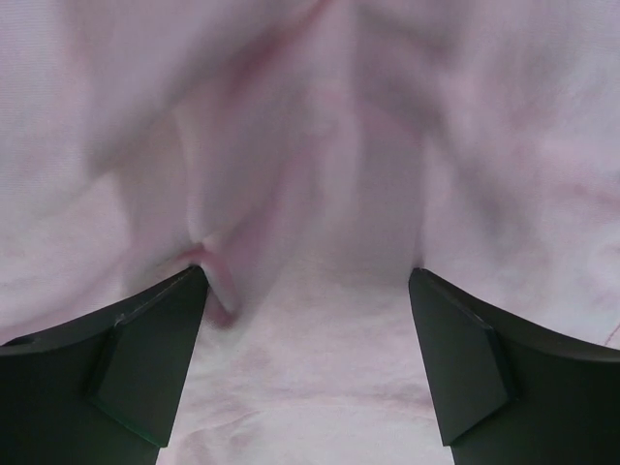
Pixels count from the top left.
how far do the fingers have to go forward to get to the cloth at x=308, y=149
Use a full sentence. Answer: Ignoring sideways offset, the cloth at x=308, y=149 is ahead of the fingertips along the approach axis by 1.9 cm.
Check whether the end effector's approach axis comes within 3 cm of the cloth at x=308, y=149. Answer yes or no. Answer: no
